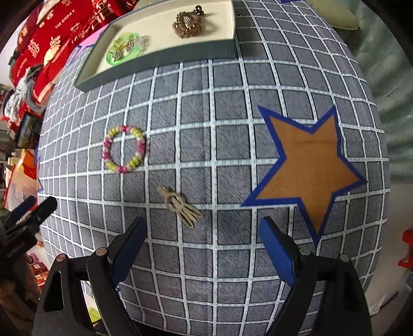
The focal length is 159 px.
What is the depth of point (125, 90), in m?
0.193
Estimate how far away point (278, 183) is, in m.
0.144
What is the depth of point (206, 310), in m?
0.152
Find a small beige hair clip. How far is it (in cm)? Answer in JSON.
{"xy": [180, 205], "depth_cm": 16.3}
